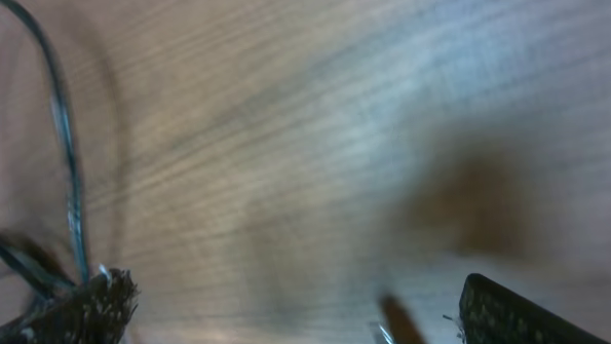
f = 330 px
the point at (552,128) z-depth: 10.5 centimeters
depth at the point at (422,94): 11.8 centimeters
the point at (422,94) ↔ the point at (297,104) distance: 4.9 centimeters
less depth (the point at (18,261) vs the point at (568,297)): The point at (568,297)
depth to the point at (307,158): 13.7 centimeters
the point at (332,190) z distance from camera: 13.4 centimeters
